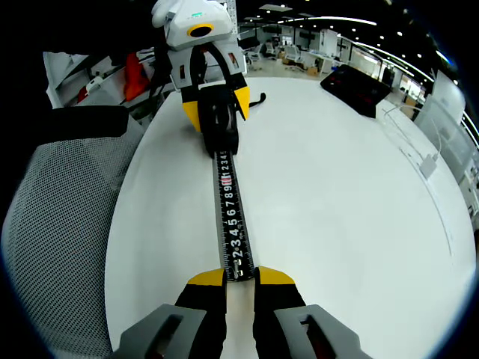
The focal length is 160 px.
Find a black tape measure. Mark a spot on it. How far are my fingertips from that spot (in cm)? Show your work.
Where the fingertips would meet: pixel (246, 261), depth ≈ 12.5 cm
Black tape measure: pixel (232, 224), depth ≈ 14.4 cm
Forward = object depth - fingertip depth = 14.4 - 12.5 = 1.9 cm
Right of the fingertips ≈ -1.2 cm
Down from the fingertips ≈ -2.9 cm
Straight-line distance = sqrt(forward^2 + right^2 + down^2) = sqrt(1.9^2 + (-1.2)^2 + (-2.9)^2) = 3.7 cm
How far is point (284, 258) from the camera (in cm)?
12.9
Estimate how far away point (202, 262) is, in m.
0.134
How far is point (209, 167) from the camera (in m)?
0.204
